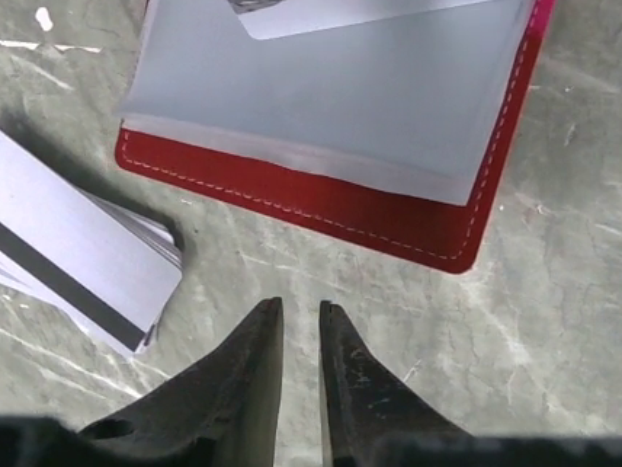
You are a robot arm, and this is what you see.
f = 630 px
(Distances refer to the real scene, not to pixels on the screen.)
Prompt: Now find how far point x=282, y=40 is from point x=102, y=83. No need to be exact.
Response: 8 centimetres

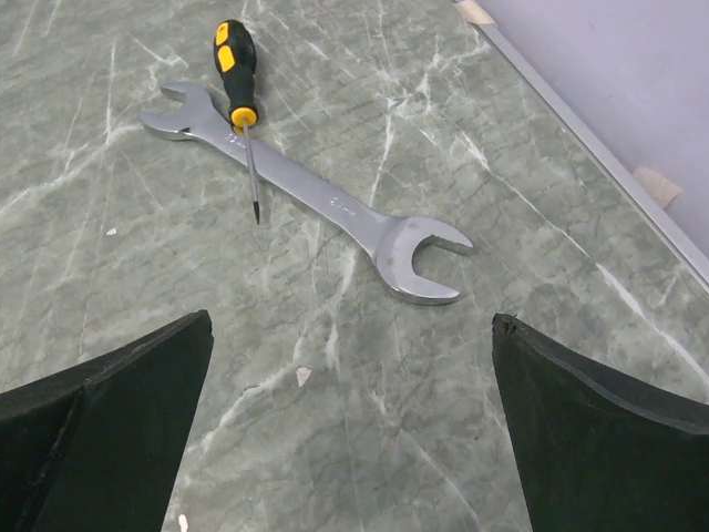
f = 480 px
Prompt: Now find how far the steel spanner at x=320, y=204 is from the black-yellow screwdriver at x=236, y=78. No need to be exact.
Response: 10 centimetres

